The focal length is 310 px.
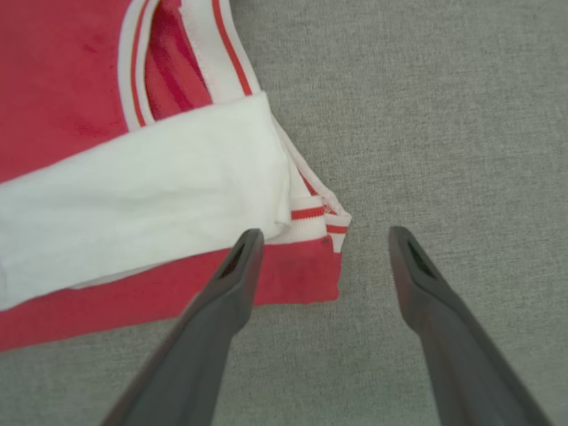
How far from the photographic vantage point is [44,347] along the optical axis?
140mm

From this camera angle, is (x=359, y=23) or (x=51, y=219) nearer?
(x=51, y=219)

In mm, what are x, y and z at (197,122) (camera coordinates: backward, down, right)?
(-120, -34, -32)

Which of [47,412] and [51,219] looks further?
[47,412]

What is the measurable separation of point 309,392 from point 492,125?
150 mm

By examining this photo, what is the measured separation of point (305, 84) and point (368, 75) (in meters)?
0.03

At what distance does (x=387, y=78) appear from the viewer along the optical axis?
0.473 ft

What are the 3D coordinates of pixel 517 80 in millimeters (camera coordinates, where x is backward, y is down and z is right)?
(-145, -66, 117)

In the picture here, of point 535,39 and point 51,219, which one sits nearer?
point 51,219

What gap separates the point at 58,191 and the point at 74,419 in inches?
3.99

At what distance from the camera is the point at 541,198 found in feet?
0.46

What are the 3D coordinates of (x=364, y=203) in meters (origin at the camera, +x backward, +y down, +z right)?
(-0.139, -0.004, 0.036)

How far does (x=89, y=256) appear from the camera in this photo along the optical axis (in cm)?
12.2

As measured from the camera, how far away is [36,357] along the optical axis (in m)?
0.14

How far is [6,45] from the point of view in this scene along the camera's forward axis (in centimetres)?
14.1

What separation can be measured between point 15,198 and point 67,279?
0.115ft

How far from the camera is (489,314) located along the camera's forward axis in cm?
13.7

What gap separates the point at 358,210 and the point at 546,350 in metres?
0.11

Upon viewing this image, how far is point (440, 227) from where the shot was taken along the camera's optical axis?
0.455 ft

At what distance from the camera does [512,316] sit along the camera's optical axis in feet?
0.45

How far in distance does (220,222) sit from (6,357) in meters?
0.11
